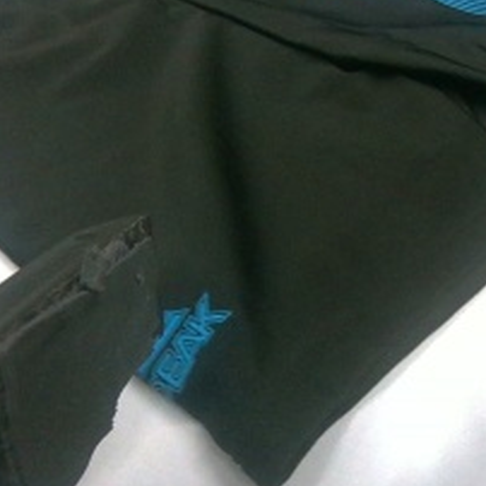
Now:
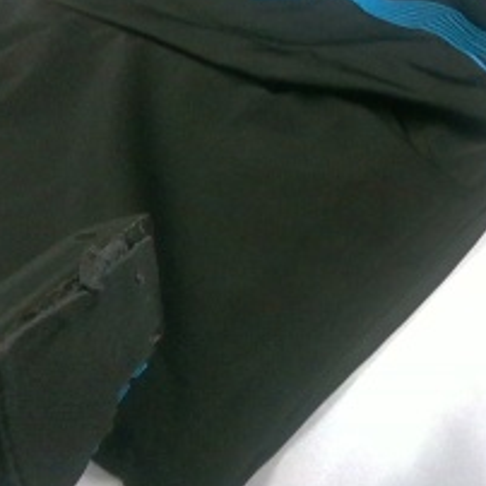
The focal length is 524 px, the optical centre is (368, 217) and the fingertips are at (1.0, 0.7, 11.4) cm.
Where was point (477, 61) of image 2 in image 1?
out of view
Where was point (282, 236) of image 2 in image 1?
[354, 206]
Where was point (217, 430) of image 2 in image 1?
[298, 381]
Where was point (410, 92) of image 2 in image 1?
[481, 74]
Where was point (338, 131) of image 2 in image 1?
[408, 109]
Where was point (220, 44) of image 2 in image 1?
[292, 24]
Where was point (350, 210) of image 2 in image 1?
[420, 185]
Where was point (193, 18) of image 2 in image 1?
out of view
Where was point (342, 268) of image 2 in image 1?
[414, 239]
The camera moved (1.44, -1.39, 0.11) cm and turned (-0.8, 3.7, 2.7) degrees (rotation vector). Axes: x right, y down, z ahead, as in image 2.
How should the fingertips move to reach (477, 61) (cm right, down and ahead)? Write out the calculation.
Match in image 1: out of view, so can't triangulate
Depth ~ 27.4 cm
Right of the camera = (x - centre x) * depth / focal length = (477 - 368) * 27.4 / 524 = 5.7 cm
Down from the camera = (y - centre y) * depth / focal length = (61 - 217) * 27.4 / 524 = -8.2 cm
Offset = (right, down, depth) - fingertips = (5.7, -8.2, 27.4) - (1.0, 0.7, 11.4) = (4.7, -8.9, 16.0) cm
Between the fingers? no
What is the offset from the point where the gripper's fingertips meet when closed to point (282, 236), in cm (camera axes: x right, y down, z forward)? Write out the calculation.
Match in image 1: (354, 206)
Lens distortion: small
Corrected for the turn = (354, 206) rotated by (0.8, -3.7, -2.7) degrees = (319, 200)
Parallax in x = 319 - 282 = 37 px
Pixels from centre = 319 - 368 = -49 px
Depth = (focal length * move right - pixels from centre * move ahead) / parallax = (524 * 1.44 - (-49) * 0.11) / 37 = (754.56 - (-5.39)) / 37 = 759.95 / 37 = 20.5 cm
Right of the camera = (x - centre x) * depth / focal length = (282 - 368) * 20.5 / 524 = -3.4 cm
Down from the camera = (y - centre y) * depth / focal length = (236 - 217) * 20.5 / 524 = 0.7 cm
Offset = (right, down, depth) - fingertips = (-3.4, 0.7, 20.5) - (1.0, 0.7, 11.4) = (-4.4, 0.0, 9.1) cm
Between the fingers? no
